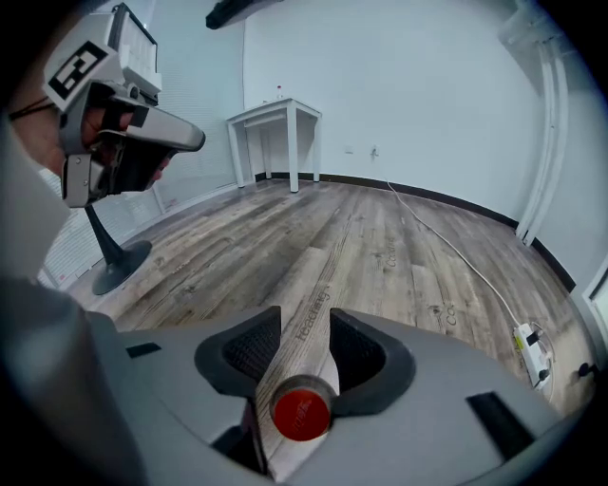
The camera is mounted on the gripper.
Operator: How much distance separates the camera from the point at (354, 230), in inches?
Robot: 26.3
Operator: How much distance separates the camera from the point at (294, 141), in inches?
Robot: 39.6
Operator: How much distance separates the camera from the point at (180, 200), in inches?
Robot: 39.6
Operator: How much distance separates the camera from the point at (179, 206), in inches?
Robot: 39.0
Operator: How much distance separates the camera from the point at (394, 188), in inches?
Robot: 51.9
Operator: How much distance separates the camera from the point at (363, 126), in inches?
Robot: 45.5
